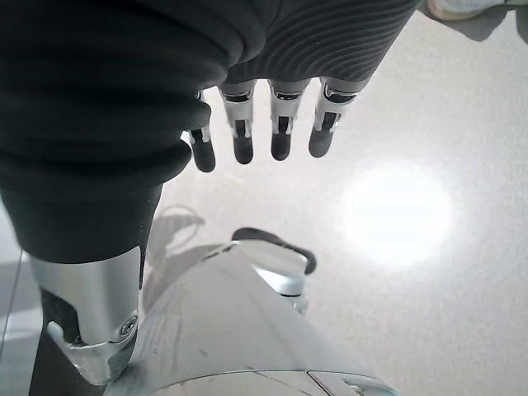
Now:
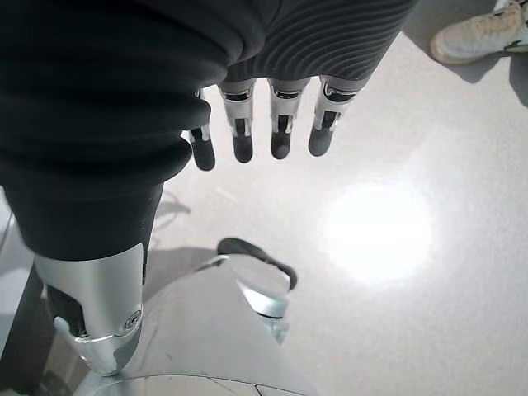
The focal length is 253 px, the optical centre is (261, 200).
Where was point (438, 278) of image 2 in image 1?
[464, 244]
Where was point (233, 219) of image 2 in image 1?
[244, 208]
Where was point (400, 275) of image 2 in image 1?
[423, 245]
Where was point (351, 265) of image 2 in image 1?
[371, 241]
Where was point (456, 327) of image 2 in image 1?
[490, 293]
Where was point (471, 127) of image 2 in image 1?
[480, 83]
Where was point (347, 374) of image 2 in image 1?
[380, 353]
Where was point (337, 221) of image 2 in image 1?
[351, 198]
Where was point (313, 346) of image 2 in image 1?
[342, 327]
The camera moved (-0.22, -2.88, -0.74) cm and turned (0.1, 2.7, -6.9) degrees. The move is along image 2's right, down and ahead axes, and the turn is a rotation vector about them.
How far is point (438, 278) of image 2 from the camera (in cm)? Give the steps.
Same point in image 1: (464, 244)
Lens distortion: small
With the camera's turn undone = (464, 244) rotated by (-0.1, -2.7, 6.9) degrees = (439, 265)
Parallax in y = 265 - 278 = -13 px
Pixels from centre = 265 - 200 = 65 px
Depth = (focal length · move down - pixels from centre · move ahead) / parallax = (253 · (-2.88) - 65 · (-0.74)) / (-13) = (-728.64 - (-48.1)) / (-13) = -680.54 / (-13) = 52.3 cm
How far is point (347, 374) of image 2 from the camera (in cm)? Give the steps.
Same point in image 1: (380, 353)
Lens distortion: small
With the camera's turn undone = (380, 353) rotated by (-0.1, -2.7, 6.9) degrees = (347, 363)
Parallax in y = 363 - 374 = -11 px
Pixels from centre = 363 - 200 = 163 px
Depth = (focal length · move down - pixels from centre · move ahead) / parallax = (253 · (-2.88) - 163 · (-0.74)) / (-11) = (-728.64 - (-120.62)) / (-11) = -608.02 / (-11) = 55.3 cm
